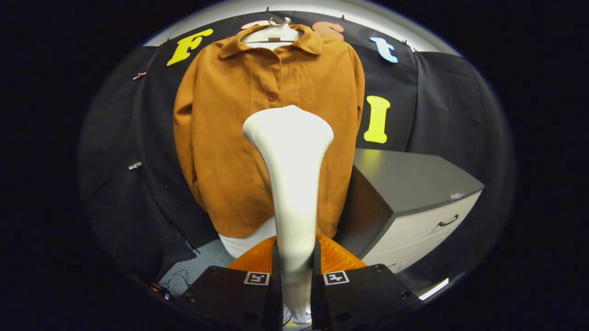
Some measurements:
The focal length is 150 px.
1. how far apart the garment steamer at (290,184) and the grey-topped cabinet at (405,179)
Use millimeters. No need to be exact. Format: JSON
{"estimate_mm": 284}
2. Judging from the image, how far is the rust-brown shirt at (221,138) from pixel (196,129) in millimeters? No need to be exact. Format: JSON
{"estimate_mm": 63}
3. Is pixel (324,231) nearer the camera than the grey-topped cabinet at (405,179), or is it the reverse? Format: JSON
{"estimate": "grey-topped cabinet at (405,179)"}
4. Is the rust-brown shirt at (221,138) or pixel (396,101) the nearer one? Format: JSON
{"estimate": "rust-brown shirt at (221,138)"}
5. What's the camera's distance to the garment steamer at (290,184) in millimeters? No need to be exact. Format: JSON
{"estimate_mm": 106}
